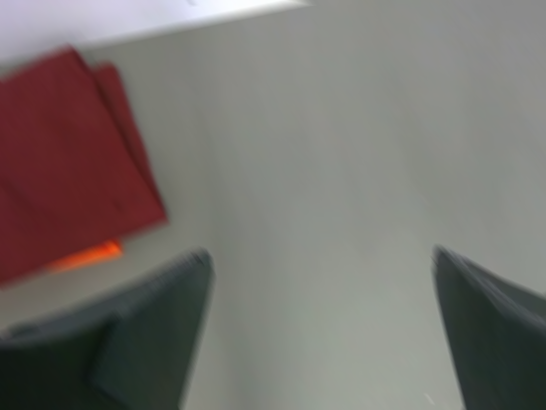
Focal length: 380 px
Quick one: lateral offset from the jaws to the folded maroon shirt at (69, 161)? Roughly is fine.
left 261mm

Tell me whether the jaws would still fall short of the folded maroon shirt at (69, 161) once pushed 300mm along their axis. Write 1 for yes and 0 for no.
0

